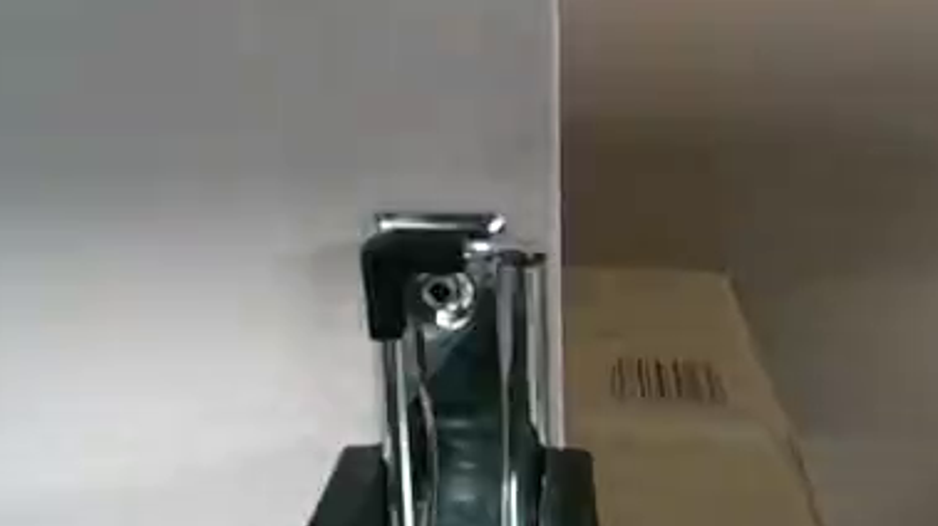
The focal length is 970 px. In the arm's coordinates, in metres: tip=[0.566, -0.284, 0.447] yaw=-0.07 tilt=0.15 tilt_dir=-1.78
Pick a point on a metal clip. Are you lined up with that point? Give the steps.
Metal clip: at (457, 311)
Going straight down, the gripper lands at: (469, 499)
Offset right in the image ≈ 0.000 m
Offset up in the image ≈ 0.033 m
Image right, in the arm's axes = (cos(yaw), sin(yaw)) = (cos(-0.07), sin(-0.07)) = (0.998, -0.070)
Image up, in the arm's axes = (-sin(yaw), cos(yaw)) = (0.070, 0.998)
Move = offset right × image right + offset up × image up = 0.000 × (0.998, -0.070) + 0.033 × (0.070, 0.998) = (0.002, 0.033) m
Goal = tip + move = (0.566, -0.284) + (0.002, 0.033) = (0.568, -0.251) m
Distance to move = √(0.002² + 0.033²) = 0.033 m
Lined up (within 0.02 m)? 0.033 ≥ 0.02, so no
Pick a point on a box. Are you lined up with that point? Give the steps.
Box: at (705, 497)
Going straight down, the gripper lands at: (469, 499)
Offset right in the image ≈ 0.077 m
Offset up in the image ≈ -0.147 m
Image right, in the arm's axes = (cos(yaw), sin(yaw)) = (cos(-0.07), sin(-0.07)) = (0.998, -0.070)
Image up, in the arm's axes = (-sin(yaw), cos(yaw)) = (0.070, 0.998)
Move = offset right × image right + offset up × image up = 0.077 × (0.998, -0.070) + (-0.147) × (0.070, 0.998) = (0.067, -0.152) m
Goal = tip + move = (0.566, -0.284) + (0.067, -0.152) = (0.633, -0.436) m
Distance to move = √(0.067² + (-0.152)²) = 0.166 m
Lined up (within 0.02 m)? 0.166 ≥ 0.02, so no
